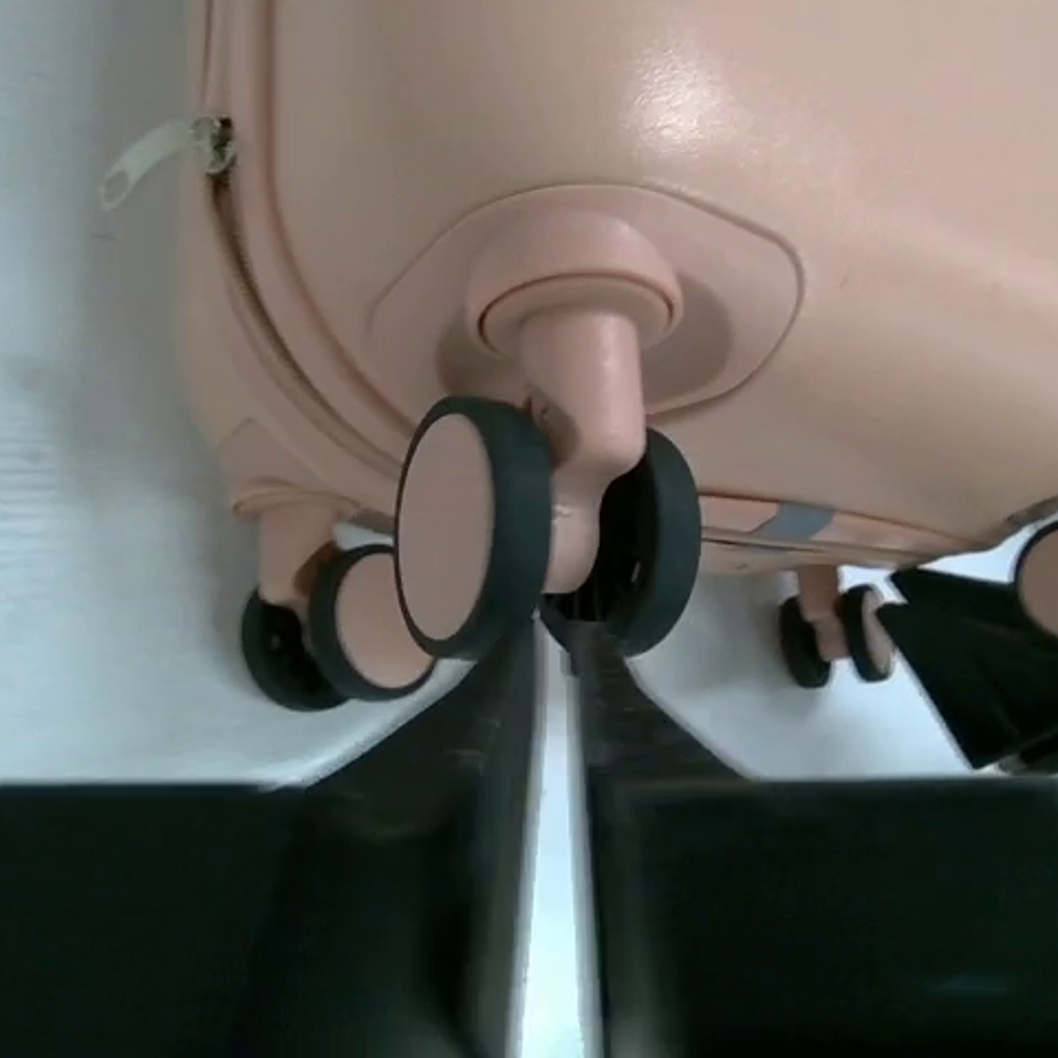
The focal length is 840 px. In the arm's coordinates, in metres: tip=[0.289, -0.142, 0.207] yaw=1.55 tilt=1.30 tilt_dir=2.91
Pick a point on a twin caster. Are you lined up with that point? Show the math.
Twin caster: pixel (474, 530)
Spot straight below the gripper: (232, 728)
Offset right in the image ≈ -0.009 m (as if seen from straight overhead; perspective puts the point's pixel right of the landing spot)
Offset up in the image ≈ 0.019 m
Image right, in the arm's axes = (cos(yaw), sin(yaw)) = (cos(1.55), sin(1.55)) = (0.021, 1.000)
Image up, in the arm's axes = (-sin(yaw), cos(yaw)) = (-1.000, 0.021)
Move = offset right * image right + offset up * image up = -0.009 * (0.021, 1.000) + 0.019 * (-1.000, 0.021) = (-0.019, -0.009) m
New position = tip + move = (0.289, -0.142) + (-0.019, -0.009) = (0.270, -0.151) m
Length of the move = sqrt((-0.019)^2 + (-0.009)^2) = 0.021 m
Lined up (within 0.02 m)? 0.021 >= 0.02, so no
